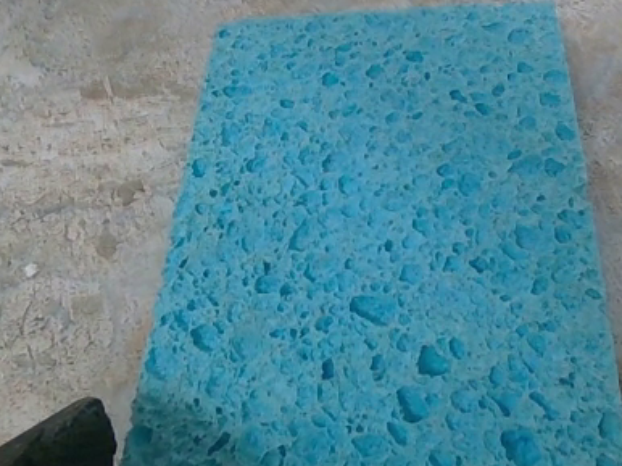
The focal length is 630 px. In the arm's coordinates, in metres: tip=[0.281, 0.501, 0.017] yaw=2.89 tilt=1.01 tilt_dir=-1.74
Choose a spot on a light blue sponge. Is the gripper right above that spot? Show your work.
Light blue sponge: at (382, 297)
Where the gripper would land: (393, 431)
Error right in the image ≈ -0.001 m
Error up in the image ≈ 0.020 m
Image right, in the arm's axes = (cos(yaw), sin(yaw)) = (cos(2.89), sin(2.89)) = (-0.969, 0.249)
Image up, in the arm's axes = (-sin(yaw), cos(yaw)) = (-0.249, -0.969)
Move = error right * image right + error up * image up = -0.001 * (-0.969, 0.249) + 0.020 * (-0.249, -0.969) = (-0.004, -0.020) m
Target = tip + move = (0.281, 0.501) + (-0.004, -0.020) = (0.277, 0.481) m
Length of the move = sqrt((-0.004)^2 + (-0.020)^2) = 0.02040 m
Lined up (within 0.02 m)? 0.02040 >= 0.02, so no
